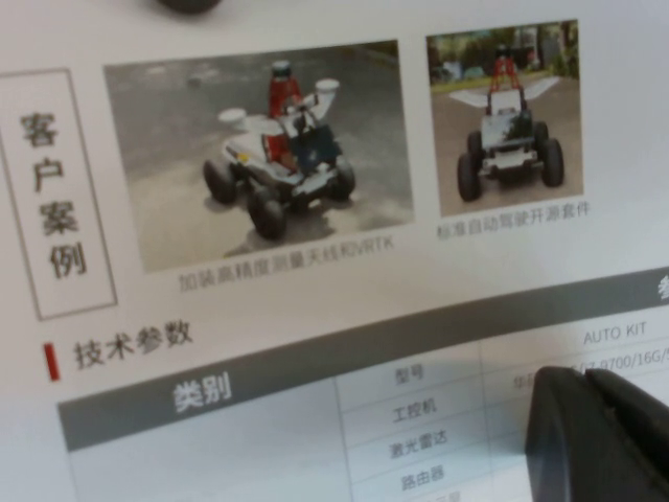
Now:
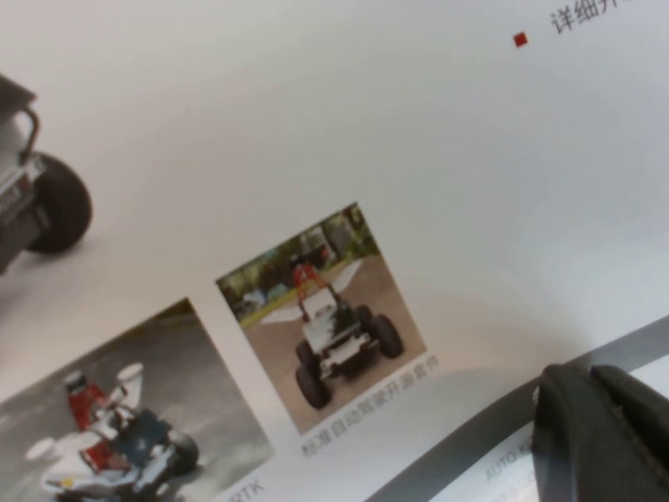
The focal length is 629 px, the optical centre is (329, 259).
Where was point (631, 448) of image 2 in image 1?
on the gripper
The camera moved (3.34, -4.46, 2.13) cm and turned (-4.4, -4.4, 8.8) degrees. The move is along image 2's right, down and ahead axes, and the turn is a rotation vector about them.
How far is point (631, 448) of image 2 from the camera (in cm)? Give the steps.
Match in image 1: it moves with the camera, so can't triangulate
Estimated depth ≈ 8.4 cm
